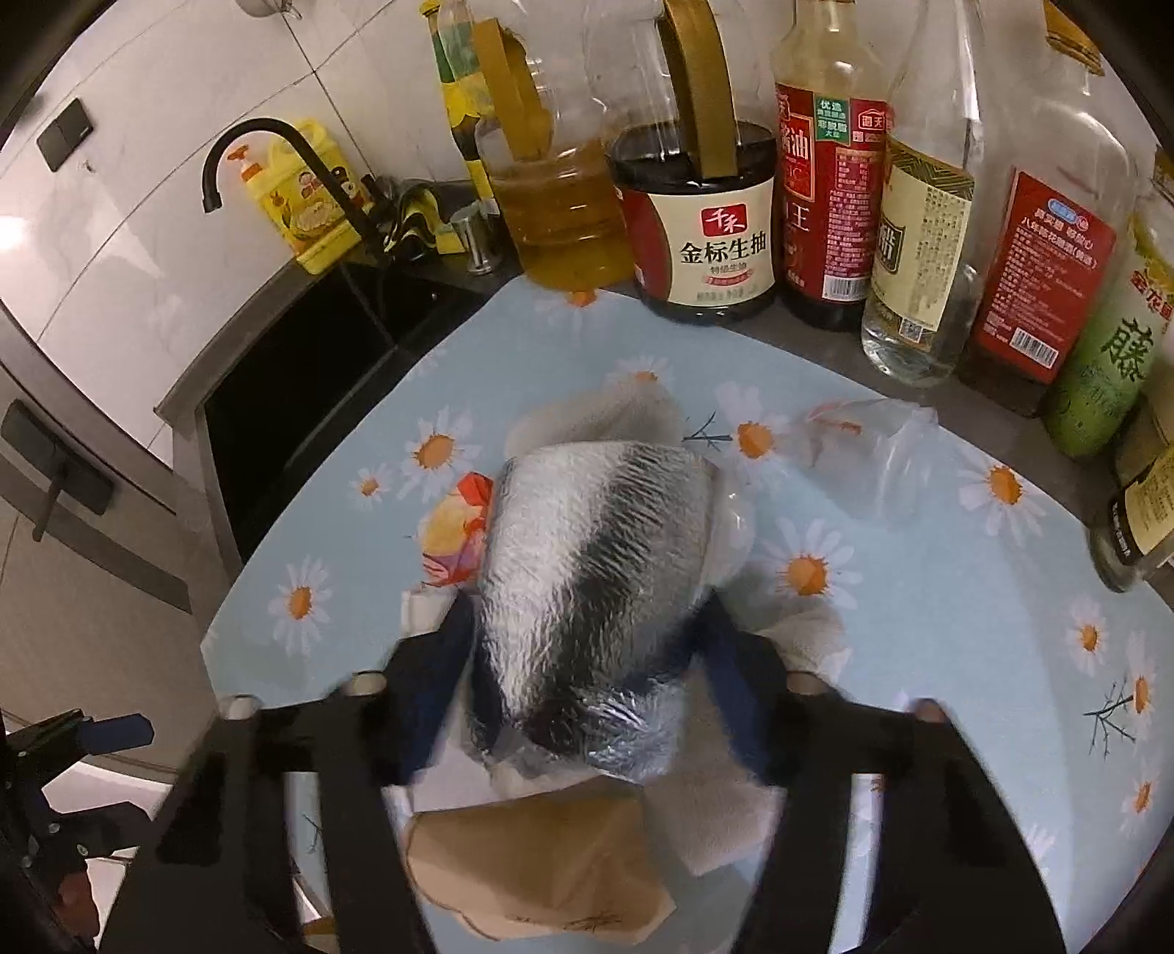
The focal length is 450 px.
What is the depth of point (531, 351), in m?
0.295
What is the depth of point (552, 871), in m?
0.101
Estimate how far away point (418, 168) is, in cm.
47.3
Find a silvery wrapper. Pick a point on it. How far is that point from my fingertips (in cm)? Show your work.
Where the fingertips would meet: pixel (585, 610), depth ~ 12.9 cm
Silvery wrapper: pixel (596, 541), depth ~ 10.0 cm
Ahead = object depth - fingertip depth = 10.0 - 12.9 = -2.9 cm
Right of the fingertips ~ 0.2 cm
Down from the fingertips ~ -2.4 cm
Distance = sqrt(ahead**2 + right**2 + down**2) = sqrt((-2.9)**2 + 0.2**2 + (-2.4)**2) = 3.8 cm
